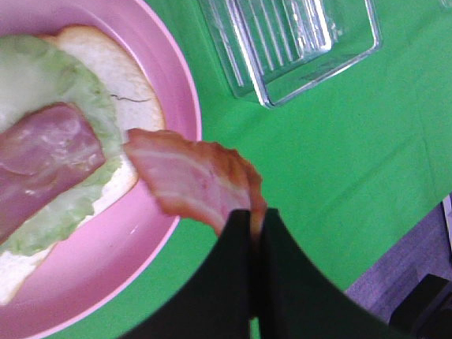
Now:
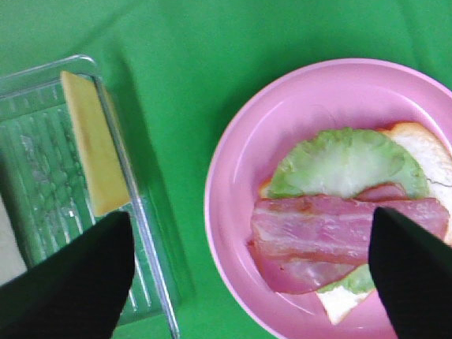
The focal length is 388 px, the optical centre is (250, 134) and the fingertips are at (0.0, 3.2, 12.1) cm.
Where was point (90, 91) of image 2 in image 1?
out of view
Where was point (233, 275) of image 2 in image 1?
out of view
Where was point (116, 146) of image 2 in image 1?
out of view
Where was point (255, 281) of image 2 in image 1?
out of view
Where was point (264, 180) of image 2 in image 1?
out of view
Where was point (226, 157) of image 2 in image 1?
out of view
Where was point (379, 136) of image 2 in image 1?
[38, 44]
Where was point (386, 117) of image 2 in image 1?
[53, 19]
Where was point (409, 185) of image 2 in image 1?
[88, 104]
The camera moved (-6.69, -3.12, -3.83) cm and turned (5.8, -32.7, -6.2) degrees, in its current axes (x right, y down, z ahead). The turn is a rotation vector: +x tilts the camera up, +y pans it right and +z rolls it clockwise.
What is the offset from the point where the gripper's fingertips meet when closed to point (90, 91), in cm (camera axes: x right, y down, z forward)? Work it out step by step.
In image 1: out of view, so can't triangulate
Estimated depth ≈ 23.2 cm
Right of the camera = (x - centre x) · depth / focal length = (90 - 250) · 23.2 / 388 = -9.6 cm
Down from the camera = (y - centre y) · depth / focal length = (91 - 134) · 23.2 / 388 = -2.6 cm
From the fingertips = (right, down, depth) - fingertips = (-9.6, -2.6, 23.2) - (0.0, 3.2, 12.1) = (-9.6, -5.8, 11.1) cm
Between the fingers? no
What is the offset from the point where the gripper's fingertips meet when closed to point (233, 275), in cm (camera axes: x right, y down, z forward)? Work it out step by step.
In image 1: out of view, so can't triangulate
Estimated depth ≈ 27.1 cm
Right of the camera = (x - centre x) · depth / focal length = (233 - 250) · 27.1 / 388 = -1.2 cm
Down from the camera = (y - centre y) · depth / focal length = (275 - 134) · 27.1 / 388 = 9.8 cm
From the fingertips = (right, down, depth) - fingertips = (-1.2, 9.8, 27.1) - (0.0, 3.2, 12.1) = (-1.2, 6.6, 15.0) cm
Between the fingers? no
